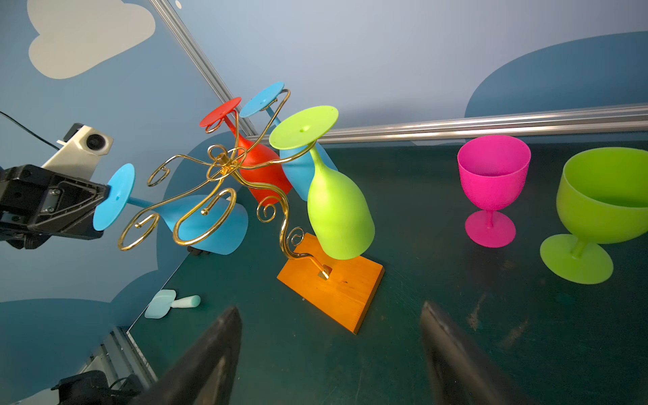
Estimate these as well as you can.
L/R offset to the pink goblet at column 493, row 159 from the tips?

Approximately 267mm right.

